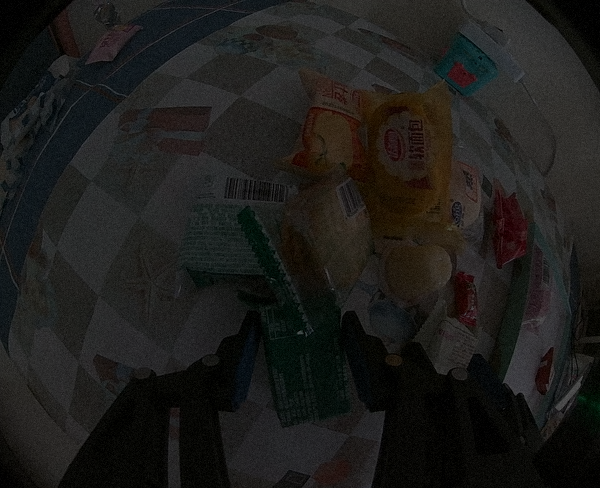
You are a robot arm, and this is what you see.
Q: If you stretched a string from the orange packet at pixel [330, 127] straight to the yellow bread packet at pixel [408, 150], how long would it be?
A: Approximately 0.047 metres
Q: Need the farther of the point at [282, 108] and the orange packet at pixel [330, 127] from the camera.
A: The point at [282, 108]
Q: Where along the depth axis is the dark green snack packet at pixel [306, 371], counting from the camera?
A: Approximately 0.106 metres
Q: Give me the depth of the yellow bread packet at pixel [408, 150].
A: Approximately 0.107 metres
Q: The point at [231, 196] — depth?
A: Approximately 0.111 metres
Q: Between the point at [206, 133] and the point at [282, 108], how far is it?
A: Approximately 0.063 metres
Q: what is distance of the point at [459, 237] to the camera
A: Approximately 0.126 metres
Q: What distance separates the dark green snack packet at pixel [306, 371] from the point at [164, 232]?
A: Approximately 0.116 metres
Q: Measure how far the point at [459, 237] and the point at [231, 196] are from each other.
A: Approximately 0.143 metres
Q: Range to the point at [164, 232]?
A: Approximately 0.128 metres
